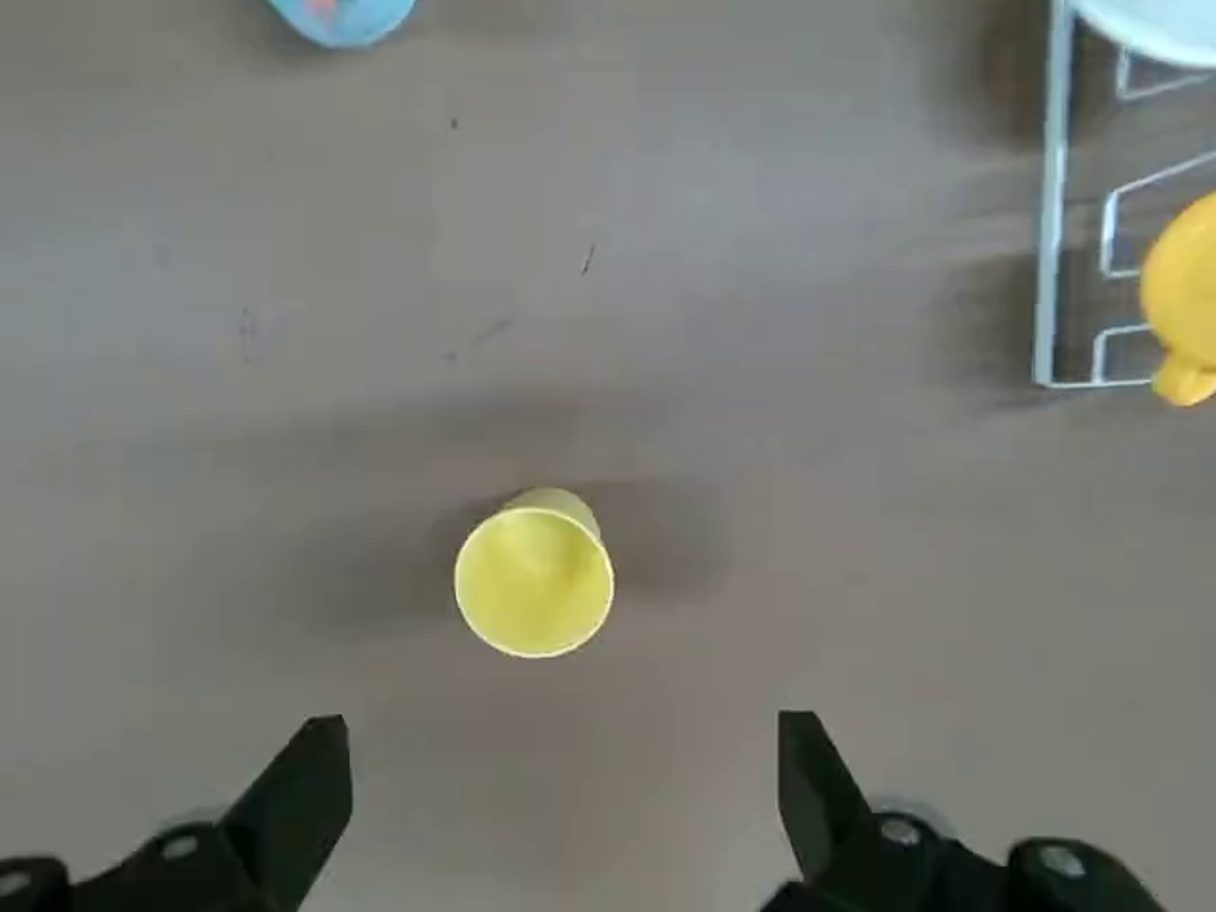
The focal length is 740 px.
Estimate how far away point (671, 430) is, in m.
0.415
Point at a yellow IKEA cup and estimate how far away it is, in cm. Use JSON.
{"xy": [1180, 266], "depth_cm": 26.7}
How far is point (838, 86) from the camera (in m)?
0.376
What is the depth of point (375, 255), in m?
0.398
